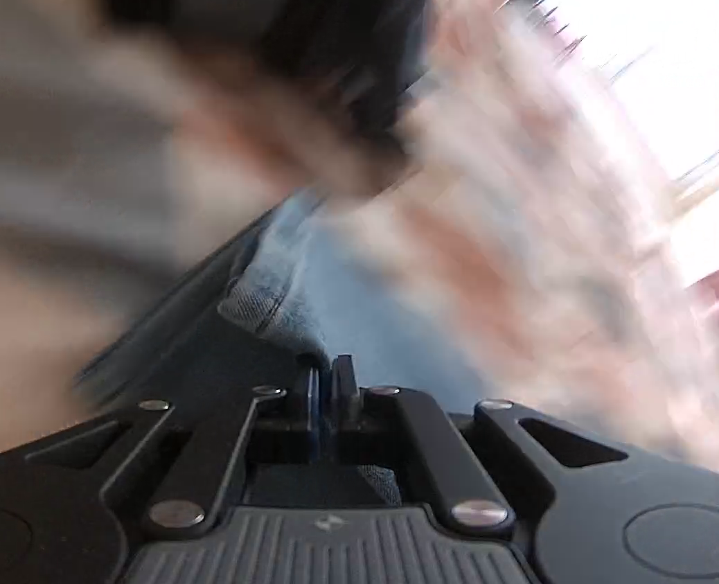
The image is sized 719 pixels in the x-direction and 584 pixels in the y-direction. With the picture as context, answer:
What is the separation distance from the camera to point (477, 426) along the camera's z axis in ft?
0.314

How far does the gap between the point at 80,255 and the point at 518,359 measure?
368 millimetres

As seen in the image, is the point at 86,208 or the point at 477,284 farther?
the point at 477,284

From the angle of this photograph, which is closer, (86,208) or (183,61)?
(86,208)

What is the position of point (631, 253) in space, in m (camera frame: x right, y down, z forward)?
(0.528, -0.066, 0.925)

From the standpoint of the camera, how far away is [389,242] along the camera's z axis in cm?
38.3

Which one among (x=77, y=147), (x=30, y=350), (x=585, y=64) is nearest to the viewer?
(x=30, y=350)

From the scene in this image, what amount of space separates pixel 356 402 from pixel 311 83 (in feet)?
0.925

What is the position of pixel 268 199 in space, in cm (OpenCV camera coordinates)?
(-5.1, -5.2, 29.0)

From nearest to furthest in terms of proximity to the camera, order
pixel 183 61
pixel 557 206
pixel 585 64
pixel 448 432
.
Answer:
pixel 448 432 → pixel 183 61 → pixel 557 206 → pixel 585 64

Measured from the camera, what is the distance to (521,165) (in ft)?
2.207

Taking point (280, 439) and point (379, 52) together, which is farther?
point (379, 52)

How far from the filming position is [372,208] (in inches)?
14.95

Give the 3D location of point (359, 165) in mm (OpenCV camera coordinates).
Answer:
(0, -93, 381)

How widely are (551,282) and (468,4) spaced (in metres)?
0.447

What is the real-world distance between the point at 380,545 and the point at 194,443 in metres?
0.039

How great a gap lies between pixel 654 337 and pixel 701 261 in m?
1.745

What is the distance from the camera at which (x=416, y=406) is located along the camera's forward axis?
10.3 centimetres

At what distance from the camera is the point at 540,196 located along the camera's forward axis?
0.675 m

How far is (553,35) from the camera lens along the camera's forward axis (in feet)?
6.368

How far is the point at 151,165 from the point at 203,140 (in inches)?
1.49

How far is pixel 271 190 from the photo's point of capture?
11.58 inches

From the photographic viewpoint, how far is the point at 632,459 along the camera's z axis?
73 millimetres
